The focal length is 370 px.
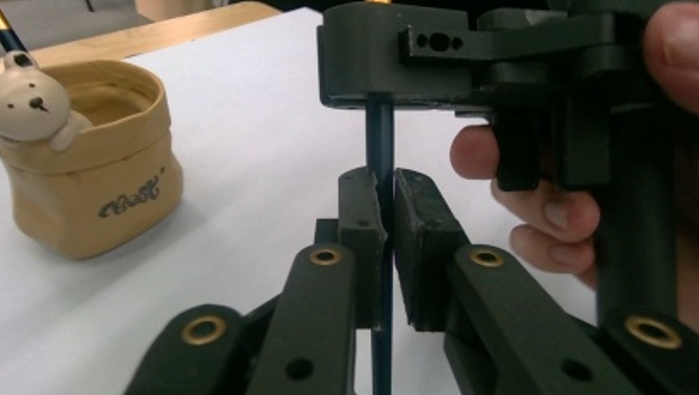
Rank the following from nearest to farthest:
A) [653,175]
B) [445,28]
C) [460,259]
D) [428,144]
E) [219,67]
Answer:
[460,259]
[445,28]
[653,175]
[428,144]
[219,67]

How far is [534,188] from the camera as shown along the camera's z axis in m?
0.137

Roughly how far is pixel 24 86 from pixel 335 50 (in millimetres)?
123

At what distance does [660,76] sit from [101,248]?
240 mm

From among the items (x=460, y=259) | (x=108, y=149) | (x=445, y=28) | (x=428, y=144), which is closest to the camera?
(x=460, y=259)

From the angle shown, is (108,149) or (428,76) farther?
(108,149)

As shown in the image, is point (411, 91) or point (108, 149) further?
point (108, 149)

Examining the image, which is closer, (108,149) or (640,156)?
(640,156)

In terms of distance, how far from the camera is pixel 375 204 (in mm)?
83

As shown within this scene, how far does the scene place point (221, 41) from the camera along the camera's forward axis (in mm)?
411

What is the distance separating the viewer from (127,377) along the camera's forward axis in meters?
0.163

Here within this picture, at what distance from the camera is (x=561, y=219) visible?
133mm

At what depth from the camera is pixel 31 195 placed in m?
0.170

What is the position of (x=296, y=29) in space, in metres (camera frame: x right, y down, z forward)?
(-0.067, -0.211, 0.464)

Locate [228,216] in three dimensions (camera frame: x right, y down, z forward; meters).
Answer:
(-0.078, 0.012, 0.238)

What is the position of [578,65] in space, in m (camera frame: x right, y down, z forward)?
(0.060, -0.035, 0.098)

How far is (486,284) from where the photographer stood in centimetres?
6.4

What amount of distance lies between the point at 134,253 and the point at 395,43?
187 mm

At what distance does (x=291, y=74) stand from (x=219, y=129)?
0.119 metres

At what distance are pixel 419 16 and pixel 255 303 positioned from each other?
0.161 meters

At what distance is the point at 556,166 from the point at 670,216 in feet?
0.162

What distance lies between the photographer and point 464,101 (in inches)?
4.47

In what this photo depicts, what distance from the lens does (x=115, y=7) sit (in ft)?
6.513
